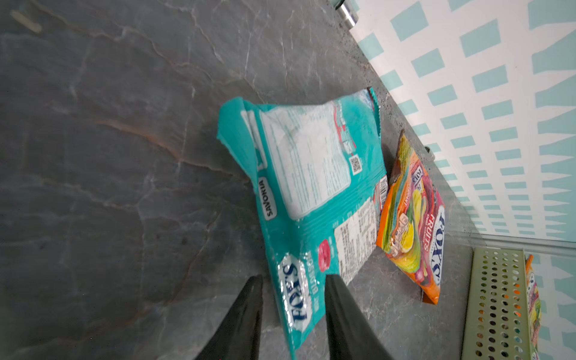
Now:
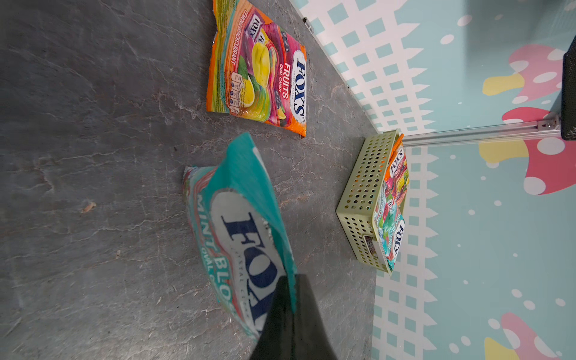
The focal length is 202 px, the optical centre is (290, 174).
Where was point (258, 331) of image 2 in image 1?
moved
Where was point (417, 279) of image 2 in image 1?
out of view
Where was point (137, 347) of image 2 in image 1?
out of view
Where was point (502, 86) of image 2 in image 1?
out of view
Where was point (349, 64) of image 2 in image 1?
[459, 176]
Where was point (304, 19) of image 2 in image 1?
[427, 149]
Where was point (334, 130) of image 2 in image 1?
[453, 256]
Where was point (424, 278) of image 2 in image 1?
out of view
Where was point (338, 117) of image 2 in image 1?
[454, 238]
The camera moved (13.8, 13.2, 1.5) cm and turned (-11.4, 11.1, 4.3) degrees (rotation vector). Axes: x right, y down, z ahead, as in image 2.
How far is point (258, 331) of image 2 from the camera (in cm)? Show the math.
Same point in image 1: it moved, so can't triangulate
Depth by eye ~ 10.1 cm
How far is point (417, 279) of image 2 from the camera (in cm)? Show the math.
Same point in image 1: out of view, so can't triangulate
Depth by eye ~ 64.9 cm
